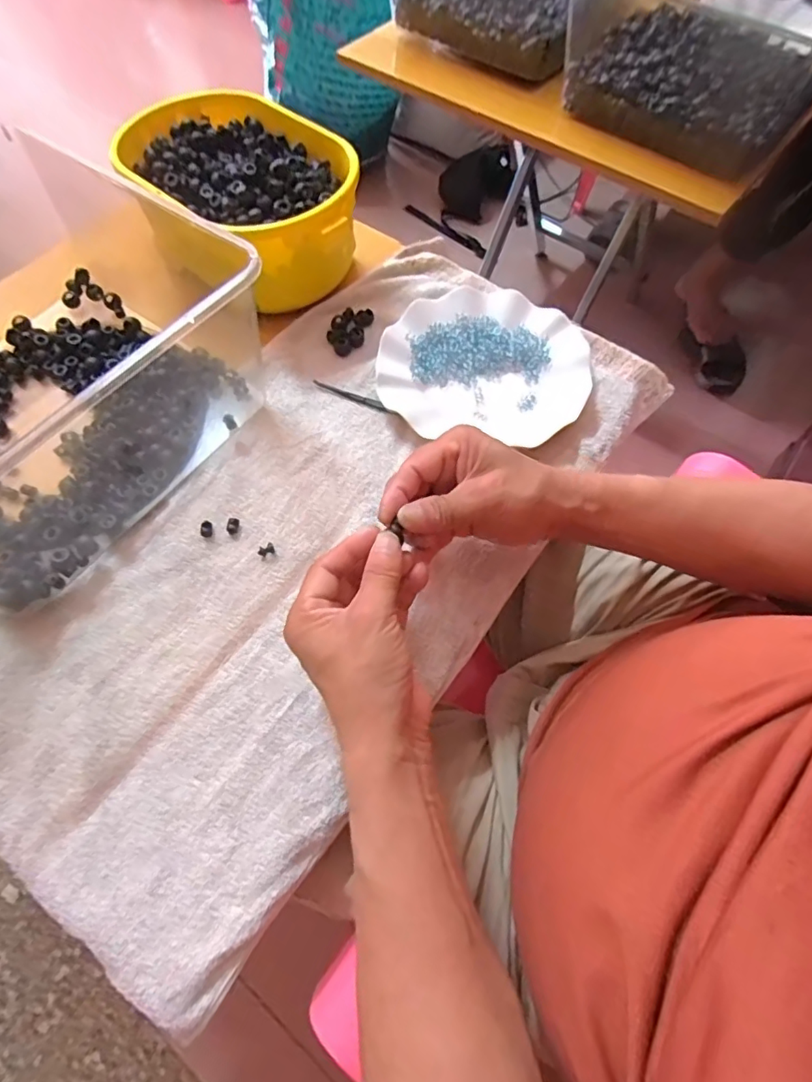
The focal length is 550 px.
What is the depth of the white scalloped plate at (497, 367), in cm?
49.6
